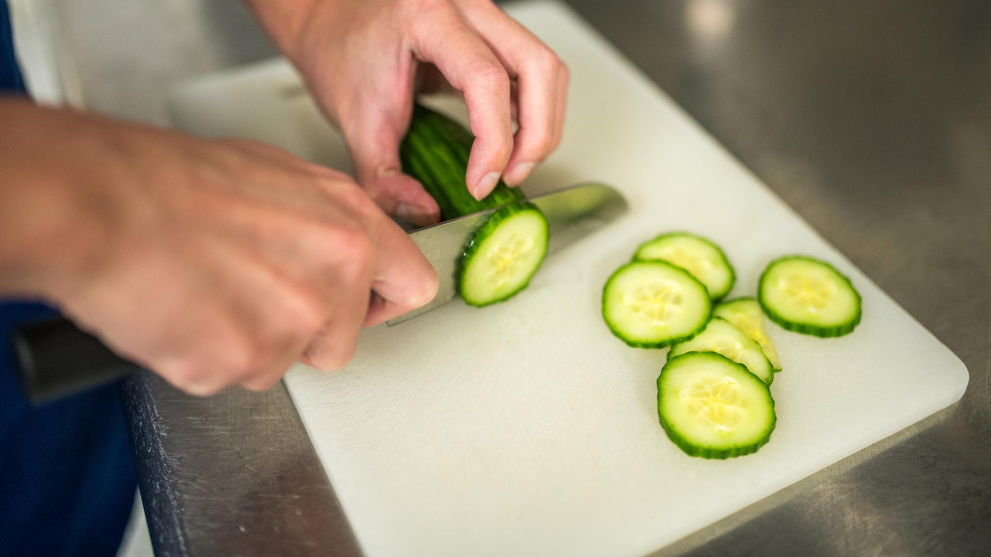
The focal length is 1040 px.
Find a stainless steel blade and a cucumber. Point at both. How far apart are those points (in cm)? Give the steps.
Stainless steel blade: pixel (557, 210), depth ~ 47.0 cm
Cucumber: pixel (498, 235), depth ~ 43.7 cm
Difference across the image ~ 2.9 cm
Depth difference = 47.0 - 43.7 = 3.3 cm
Straight-line distance = sqrt(difference across the image**2 + depth difference**2) = sqrt(2.9**2 + 3.3**2) = 4.4 cm
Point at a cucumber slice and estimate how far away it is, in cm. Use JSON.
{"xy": [714, 406], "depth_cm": 40.1}
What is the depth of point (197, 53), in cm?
63.2
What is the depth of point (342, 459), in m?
0.406
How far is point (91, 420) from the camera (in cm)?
48.2
